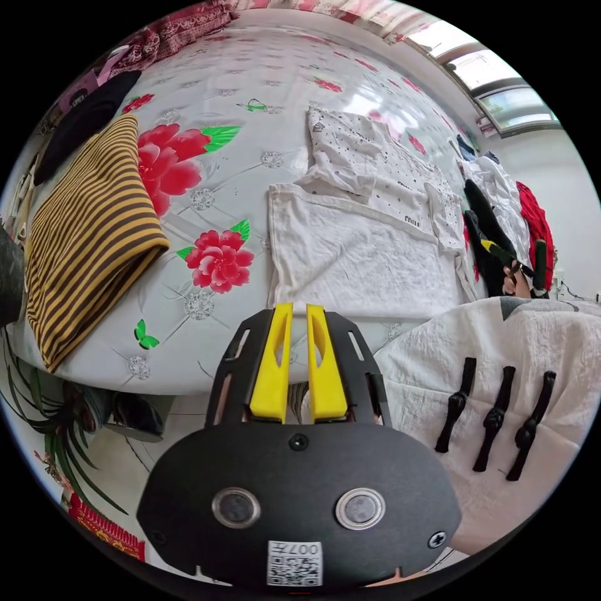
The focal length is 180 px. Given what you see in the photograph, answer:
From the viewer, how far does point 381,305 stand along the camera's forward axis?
0.245 m

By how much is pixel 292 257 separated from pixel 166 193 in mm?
182

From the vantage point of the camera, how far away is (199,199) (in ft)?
0.543

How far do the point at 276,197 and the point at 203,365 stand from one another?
0.704ft

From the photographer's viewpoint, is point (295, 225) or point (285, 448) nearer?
point (285, 448)

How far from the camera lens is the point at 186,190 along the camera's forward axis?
0.159 meters

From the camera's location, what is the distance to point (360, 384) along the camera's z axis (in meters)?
0.069

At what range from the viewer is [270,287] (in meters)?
0.196

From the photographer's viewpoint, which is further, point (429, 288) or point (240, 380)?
point (429, 288)

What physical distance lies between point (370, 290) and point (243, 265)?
6.77 inches

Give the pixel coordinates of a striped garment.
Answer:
(87, 238)

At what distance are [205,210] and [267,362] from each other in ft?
0.626

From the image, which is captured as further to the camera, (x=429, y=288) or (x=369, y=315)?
(x=429, y=288)

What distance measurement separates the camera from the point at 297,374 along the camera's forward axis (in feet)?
0.697

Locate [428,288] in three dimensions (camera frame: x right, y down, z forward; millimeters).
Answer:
(239, -32, 280)

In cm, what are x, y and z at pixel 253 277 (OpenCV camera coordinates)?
(-5.3, -3.2, 19.0)

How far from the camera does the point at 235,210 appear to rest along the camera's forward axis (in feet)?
0.593

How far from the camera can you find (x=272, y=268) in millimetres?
197
